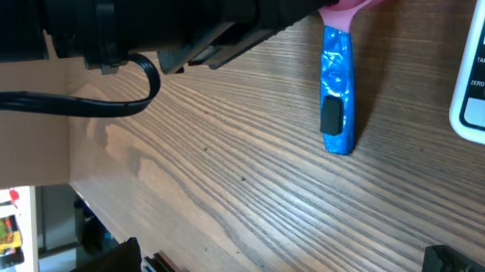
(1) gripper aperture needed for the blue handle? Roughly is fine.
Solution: 21 millimetres
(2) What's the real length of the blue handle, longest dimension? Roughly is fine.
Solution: 77 millimetres
